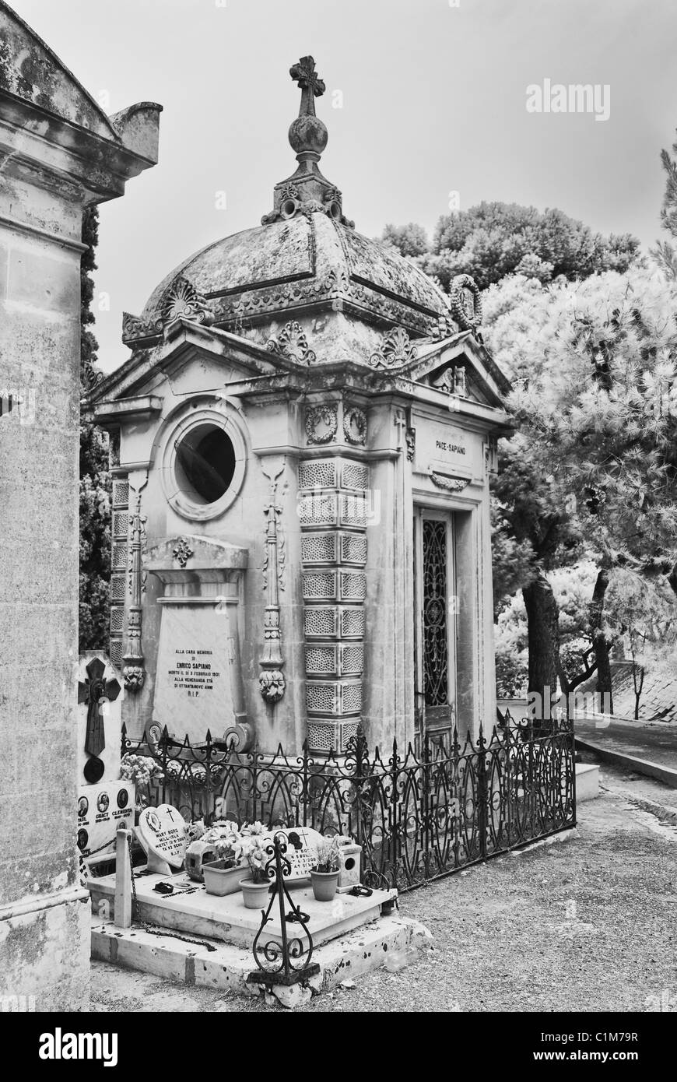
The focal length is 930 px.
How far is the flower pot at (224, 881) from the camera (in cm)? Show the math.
Edges: (203, 876), (246, 876)
Physical size ≈ 29.6 cm
Apparent size = 246 − 203 = 43 px
Depth = focal length × physical size ÷ apparent size = 930 × 29.6 ÷ 43 = 640.2 cm
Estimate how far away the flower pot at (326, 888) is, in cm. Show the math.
Edges: (324, 871), (324, 902)
Physical size ≈ 19.9 cm
Apparent size = 902 − 871 = 31 px
Depth = focal length × physical size ÷ apparent size = 930 × 19.9 ÷ 31 = 597.0 cm
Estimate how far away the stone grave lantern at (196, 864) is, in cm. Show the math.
Edges: (199, 839), (199, 882)
Physical size ≈ 30.7 cm
Apparent size = 882 − 839 = 43 px
Depth = focal length × physical size ÷ apparent size = 930 × 30.7 ÷ 43 = 664.0 cm
